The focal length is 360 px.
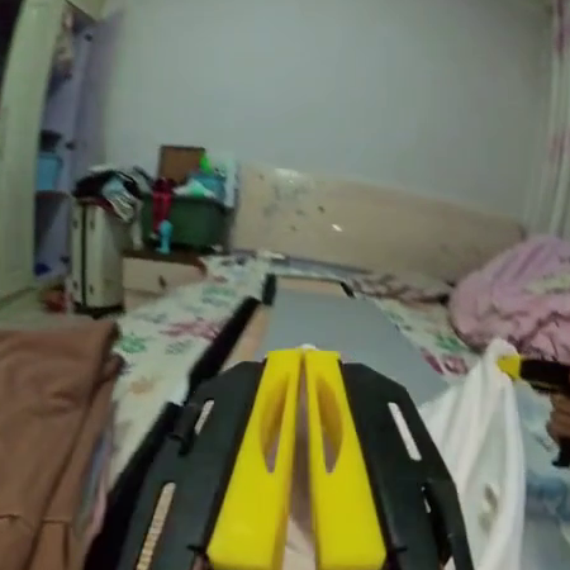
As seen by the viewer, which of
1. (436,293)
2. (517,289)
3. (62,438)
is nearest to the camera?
(62,438)

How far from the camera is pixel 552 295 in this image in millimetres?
1362

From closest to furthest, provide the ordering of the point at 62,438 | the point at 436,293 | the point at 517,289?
the point at 62,438
the point at 517,289
the point at 436,293

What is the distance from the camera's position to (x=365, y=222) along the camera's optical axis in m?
3.113

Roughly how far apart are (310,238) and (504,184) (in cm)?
192.1

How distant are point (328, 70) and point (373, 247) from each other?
5.572ft

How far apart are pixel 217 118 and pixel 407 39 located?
6.298 feet

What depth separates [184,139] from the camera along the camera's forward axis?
3251mm

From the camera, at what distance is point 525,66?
2704mm

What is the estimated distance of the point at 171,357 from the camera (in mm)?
984

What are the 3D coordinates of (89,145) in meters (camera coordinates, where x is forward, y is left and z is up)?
(3.338, 2.035, 1.527)

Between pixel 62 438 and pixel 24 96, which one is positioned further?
pixel 24 96

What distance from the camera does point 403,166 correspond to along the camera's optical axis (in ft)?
10.080

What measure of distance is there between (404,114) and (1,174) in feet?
11.464

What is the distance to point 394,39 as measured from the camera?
9.396 feet

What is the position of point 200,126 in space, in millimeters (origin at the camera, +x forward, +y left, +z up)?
(3213, 794, 1522)

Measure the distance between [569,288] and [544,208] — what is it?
1.660m

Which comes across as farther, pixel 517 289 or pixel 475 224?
pixel 475 224

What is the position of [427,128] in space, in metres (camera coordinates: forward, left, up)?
(2.982, -1.269, 1.463)

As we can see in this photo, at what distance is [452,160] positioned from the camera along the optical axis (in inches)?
118.00

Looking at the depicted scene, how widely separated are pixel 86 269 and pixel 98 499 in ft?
9.667

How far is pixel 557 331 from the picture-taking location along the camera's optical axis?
118.1cm
